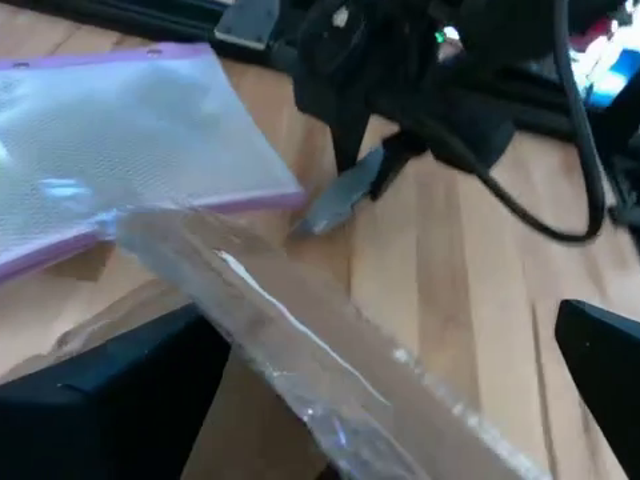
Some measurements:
Which one is more distant from the lens: the spot at (546, 392) or the spot at (190, 50)?
spot at (190, 50)

Is the spot at (322, 276) less than 17 cm out from the lens? Write 1 for yes and 0 for no.
0

Can you tell me whether the spot at (439, 374) or the spot at (8, 63) is closer to the camera?
spot at (439, 374)

Find the distance between the spot at (375, 275) and the camera. Give it in centimeters. Number only.
33.5

Guess how far the spot at (23, 150) is from the lens. Give it in centimeters. Number only.
32.7

